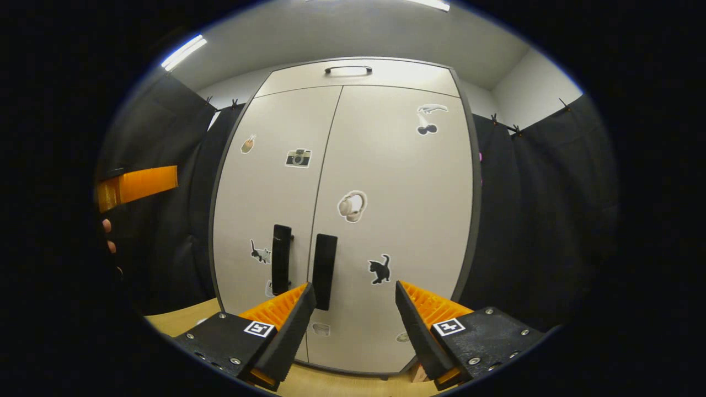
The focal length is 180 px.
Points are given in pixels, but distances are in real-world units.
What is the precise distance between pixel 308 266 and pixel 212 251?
0.276 metres

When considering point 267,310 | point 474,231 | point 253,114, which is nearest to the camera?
point 267,310

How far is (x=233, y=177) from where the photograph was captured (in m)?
0.325

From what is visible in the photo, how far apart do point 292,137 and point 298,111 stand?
79 mm

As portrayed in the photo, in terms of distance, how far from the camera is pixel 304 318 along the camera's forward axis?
10.4 cm

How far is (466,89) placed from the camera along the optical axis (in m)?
1.200

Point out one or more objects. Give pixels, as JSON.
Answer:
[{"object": "wooden table", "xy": [171, 322]}]

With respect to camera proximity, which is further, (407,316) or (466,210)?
(466,210)

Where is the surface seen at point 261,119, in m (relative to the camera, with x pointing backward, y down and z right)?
(-0.337, -0.227, -0.225)

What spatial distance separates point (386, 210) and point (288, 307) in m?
0.211

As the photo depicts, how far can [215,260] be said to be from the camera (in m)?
0.311

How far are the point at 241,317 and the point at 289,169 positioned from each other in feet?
0.927

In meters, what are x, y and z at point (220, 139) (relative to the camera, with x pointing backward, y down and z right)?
(-0.680, -0.382, -0.716)

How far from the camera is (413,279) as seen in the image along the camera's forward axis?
0.252 m

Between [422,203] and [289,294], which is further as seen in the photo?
[422,203]

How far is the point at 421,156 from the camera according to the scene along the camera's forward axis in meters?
0.274

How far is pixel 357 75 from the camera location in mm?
320

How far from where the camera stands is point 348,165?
288 mm
